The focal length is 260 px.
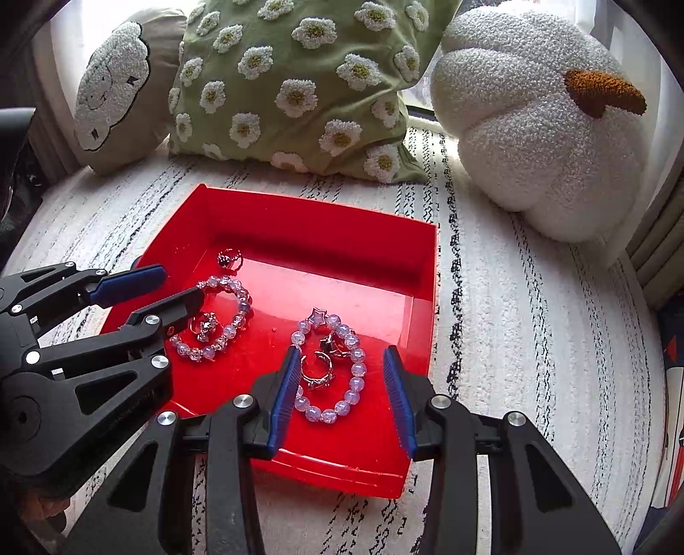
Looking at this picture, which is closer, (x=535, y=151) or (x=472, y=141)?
(x=535, y=151)

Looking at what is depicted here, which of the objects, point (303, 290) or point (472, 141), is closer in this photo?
point (303, 290)

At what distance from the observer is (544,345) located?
0.188m

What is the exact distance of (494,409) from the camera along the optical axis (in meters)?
0.161

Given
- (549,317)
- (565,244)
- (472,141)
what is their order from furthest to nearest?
(565,244), (472,141), (549,317)

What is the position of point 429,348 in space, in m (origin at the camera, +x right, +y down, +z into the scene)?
(0.048, 0.035, 0.134)

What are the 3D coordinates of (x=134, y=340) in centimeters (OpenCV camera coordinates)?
(-8.7, 2.4, 8.4)

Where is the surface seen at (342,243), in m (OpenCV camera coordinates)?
(0.002, -0.033, 0.215)

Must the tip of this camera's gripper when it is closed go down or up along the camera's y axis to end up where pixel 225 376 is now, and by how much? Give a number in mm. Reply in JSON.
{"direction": "down", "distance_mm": 31}

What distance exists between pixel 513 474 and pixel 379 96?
1.023ft

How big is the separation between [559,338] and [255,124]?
1.309ft

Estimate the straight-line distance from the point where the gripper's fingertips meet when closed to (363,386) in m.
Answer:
0.048

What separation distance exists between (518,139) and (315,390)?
29.5cm

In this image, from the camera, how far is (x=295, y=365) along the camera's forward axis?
0.347 ft

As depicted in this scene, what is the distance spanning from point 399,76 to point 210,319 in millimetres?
314

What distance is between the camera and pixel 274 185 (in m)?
0.288

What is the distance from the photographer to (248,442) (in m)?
0.063

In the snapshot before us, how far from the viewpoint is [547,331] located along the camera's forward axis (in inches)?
7.67

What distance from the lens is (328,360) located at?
6.88 inches

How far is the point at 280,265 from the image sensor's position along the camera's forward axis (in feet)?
0.731

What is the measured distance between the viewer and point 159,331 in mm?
98

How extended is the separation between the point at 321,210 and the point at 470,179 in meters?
0.247

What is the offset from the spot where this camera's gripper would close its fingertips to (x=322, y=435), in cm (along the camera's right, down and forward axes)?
(-1.3, 6.3, 2.3)

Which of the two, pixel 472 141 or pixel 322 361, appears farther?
pixel 472 141

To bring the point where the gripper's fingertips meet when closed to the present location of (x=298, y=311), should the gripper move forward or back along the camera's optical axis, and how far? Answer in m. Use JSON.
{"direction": "forward", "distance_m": 0.072}

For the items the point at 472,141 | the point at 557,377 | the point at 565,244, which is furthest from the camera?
the point at 565,244

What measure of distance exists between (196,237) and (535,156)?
1.113 ft
